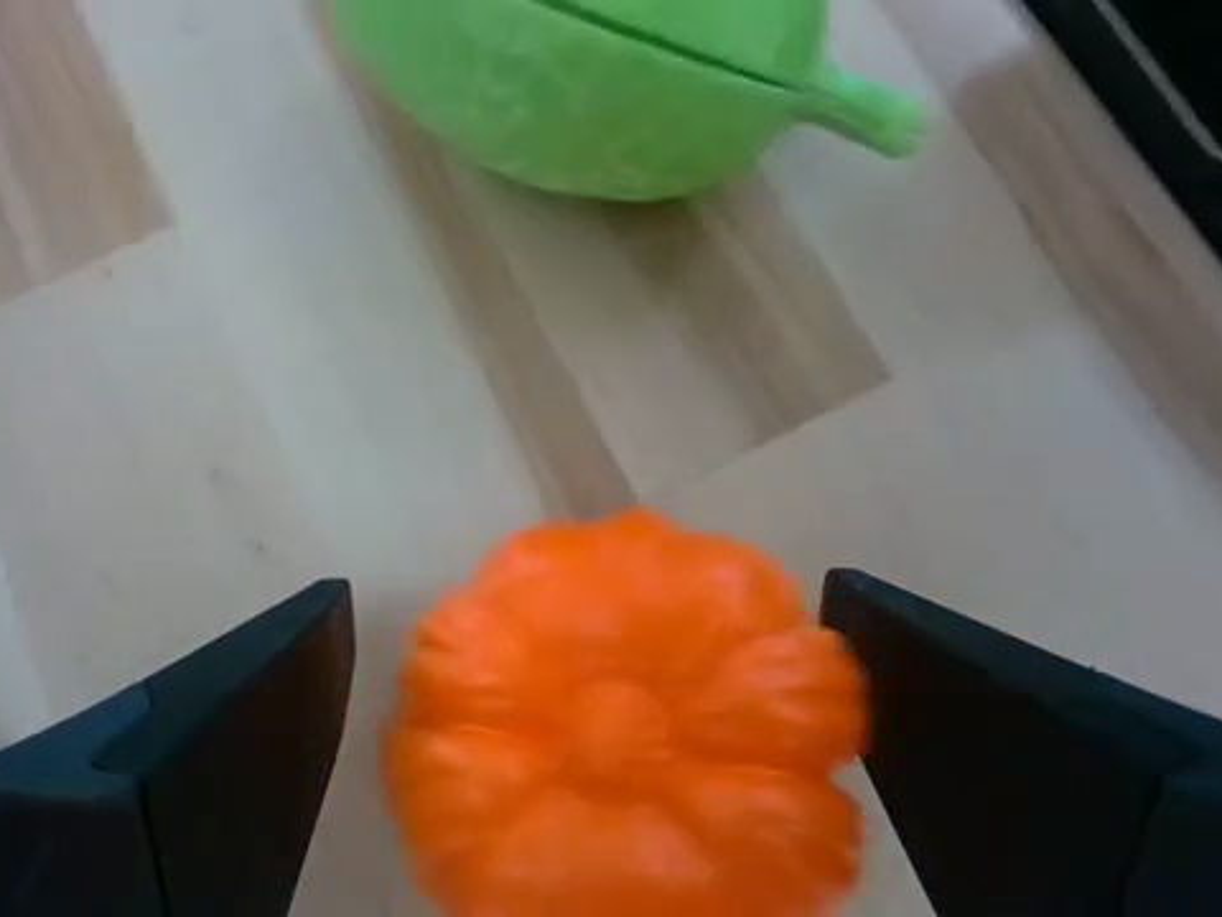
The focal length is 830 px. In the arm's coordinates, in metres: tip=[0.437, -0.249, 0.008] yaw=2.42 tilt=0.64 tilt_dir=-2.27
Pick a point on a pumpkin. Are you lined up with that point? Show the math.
Pumpkin: at (625, 701)
Spot straight below the gripper: (583, 611)
Error right in the image ≈ 0.001 m
Error up in the image ≈ -0.012 m
Image right, in the arm's axes = (cos(yaw), sin(yaw)) = (cos(2.42), sin(2.42)) = (-0.751, 0.661)
Image up, in the arm's axes = (-sin(yaw), cos(yaw)) = (-0.661, -0.751)
Move = error right × image right + error up × image up = 0.001 × (-0.751, 0.661) + (-0.012) × (-0.661, -0.751) = (0.007, 0.010) m
Target = tip + move = (0.437, -0.249) + (0.007, 0.010) = (0.444, -0.239) m
Distance to move = √(0.007² + 0.010²) = 0.012 m
Lined up (within 0.02 m)? 0.012 < 0.02, so yes
